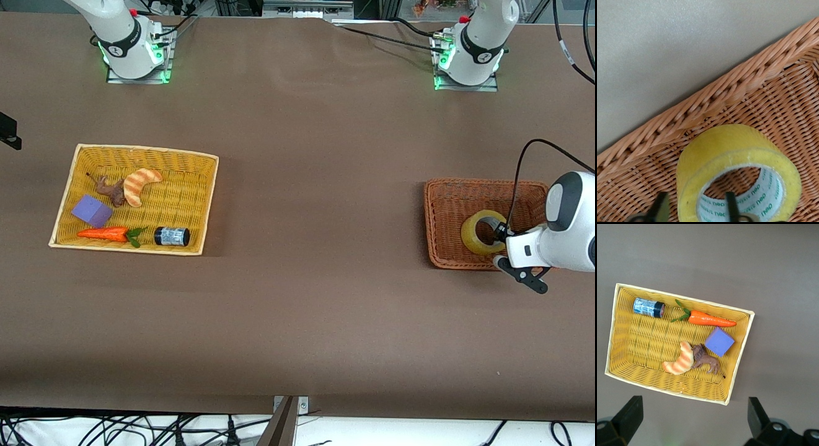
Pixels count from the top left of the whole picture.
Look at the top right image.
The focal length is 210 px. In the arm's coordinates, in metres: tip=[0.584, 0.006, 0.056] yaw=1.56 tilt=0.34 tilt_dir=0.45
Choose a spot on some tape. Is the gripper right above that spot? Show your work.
Tape: pixel (724, 149)
Where the gripper would land: (696, 202)
Offset right in the picture ≈ 0.024 m
Offset up in the picture ≈ 0.044 m
Picture right, in the arm's axes = (cos(yaw), sin(yaw)) = (cos(1.56), sin(1.56)) = (0.011, 1.000)
Picture up, in the arm's axes = (-sin(yaw), cos(yaw)) = (-1.000, 0.011)
Move = offset right × picture right + offset up × picture up = 0.024 × (0.011, 1.000) + 0.044 × (-1.000, 0.011) = (-0.044, 0.024) m
Goal = tip + move = (0.584, 0.006) + (-0.044, 0.024) = (0.540, 0.030) m
Distance to move = √((-0.044)² + 0.024²) = 0.050 m
Lined up (within 0.02 m)? 0.050 ≥ 0.02, so no
